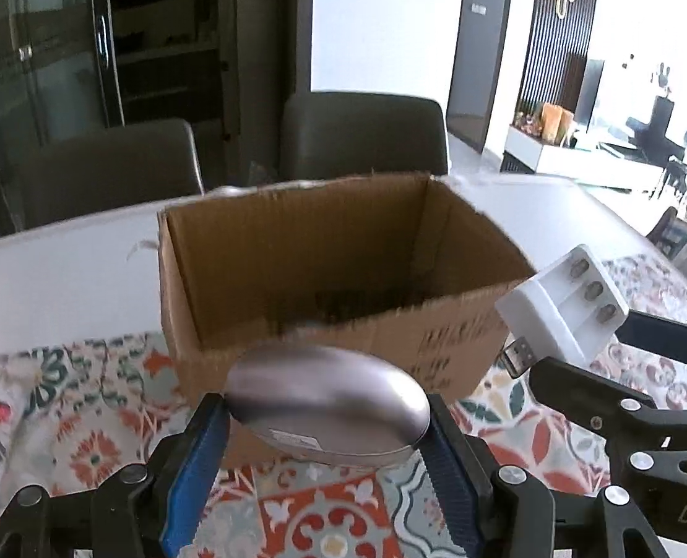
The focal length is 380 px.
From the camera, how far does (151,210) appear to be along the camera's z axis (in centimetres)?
54.8

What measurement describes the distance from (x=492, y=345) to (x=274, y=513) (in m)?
0.203

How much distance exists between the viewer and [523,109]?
7.896 feet

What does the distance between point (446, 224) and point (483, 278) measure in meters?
0.061

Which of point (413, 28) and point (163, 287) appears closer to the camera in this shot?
point (163, 287)

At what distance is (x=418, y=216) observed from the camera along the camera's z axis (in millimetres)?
351

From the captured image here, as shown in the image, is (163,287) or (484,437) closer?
(163,287)

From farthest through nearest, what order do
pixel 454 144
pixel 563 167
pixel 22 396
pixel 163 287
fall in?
pixel 454 144 > pixel 563 167 > pixel 22 396 > pixel 163 287

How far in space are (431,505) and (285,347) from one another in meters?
0.229

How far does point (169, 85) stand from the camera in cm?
258.4

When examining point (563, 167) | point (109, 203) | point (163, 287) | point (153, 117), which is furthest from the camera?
point (153, 117)

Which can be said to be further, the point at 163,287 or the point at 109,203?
the point at 109,203

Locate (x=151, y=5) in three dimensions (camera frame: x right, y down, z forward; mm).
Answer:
(-1455, -2208, 2151)

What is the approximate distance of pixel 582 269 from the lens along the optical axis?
16.3cm

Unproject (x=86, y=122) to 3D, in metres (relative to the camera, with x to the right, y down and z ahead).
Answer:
(-0.985, -0.638, 1.150)

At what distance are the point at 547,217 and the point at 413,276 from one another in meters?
0.399

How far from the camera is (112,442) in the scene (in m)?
0.260

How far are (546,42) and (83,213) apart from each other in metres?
2.914

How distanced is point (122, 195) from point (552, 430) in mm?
704

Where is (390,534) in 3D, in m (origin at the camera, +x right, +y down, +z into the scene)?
(0.037, 0.184, 0.230)

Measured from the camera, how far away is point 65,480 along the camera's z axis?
0.222 meters

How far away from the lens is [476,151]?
9.918ft

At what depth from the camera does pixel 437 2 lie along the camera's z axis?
1167 mm
